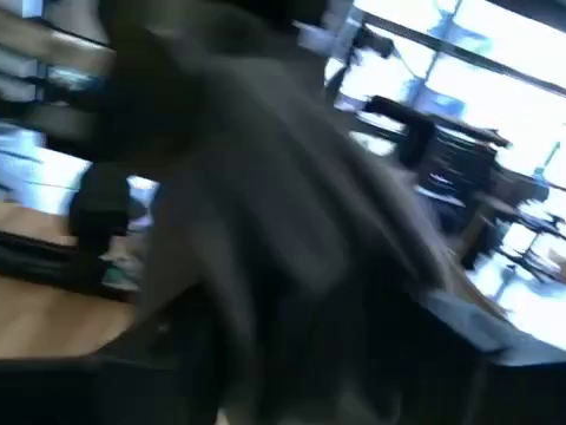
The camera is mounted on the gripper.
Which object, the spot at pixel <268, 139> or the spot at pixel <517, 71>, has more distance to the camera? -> The spot at pixel <517, 71>
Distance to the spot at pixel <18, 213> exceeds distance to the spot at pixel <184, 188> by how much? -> 0.534 m
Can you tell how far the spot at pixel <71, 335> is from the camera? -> 0.447 m
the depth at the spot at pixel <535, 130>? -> 3.211 m
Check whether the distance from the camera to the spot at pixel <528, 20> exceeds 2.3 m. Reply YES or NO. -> YES
